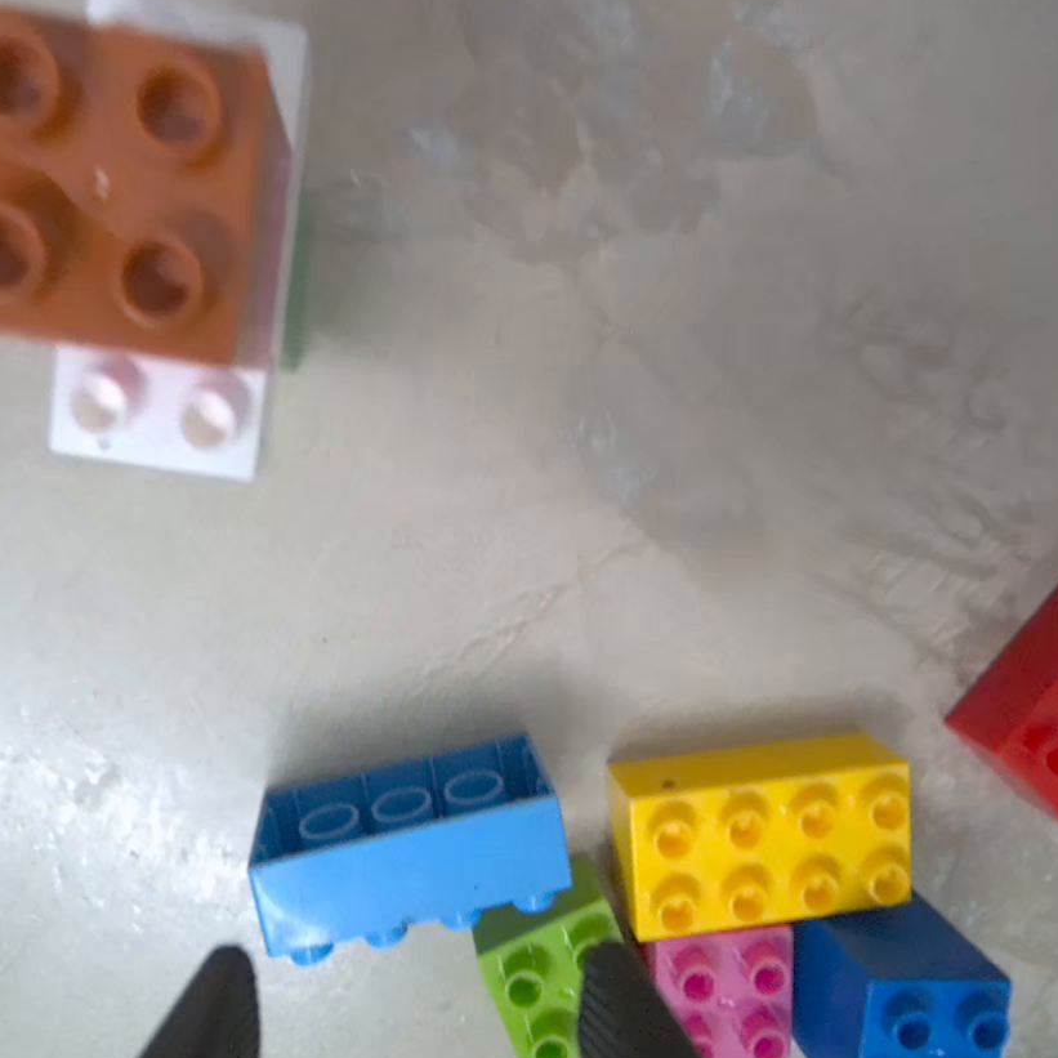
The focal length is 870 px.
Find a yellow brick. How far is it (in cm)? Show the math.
Position in the image: (763, 833)
Edges: (617, 853), (909, 817)
Size in pixels = sqrt((909 - 617)**2 + (853 - 817)**2) = 294 px
Real size ~ 6.6 cm
Distance from the camera = focal length * real size / size in pixels = 870 * 6.6 / 294 = 19.5 cm
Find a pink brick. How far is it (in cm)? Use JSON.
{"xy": [721, 978], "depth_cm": 19.8}
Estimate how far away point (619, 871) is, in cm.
20.7
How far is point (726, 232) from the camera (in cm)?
19.7
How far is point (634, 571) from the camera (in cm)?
20.6
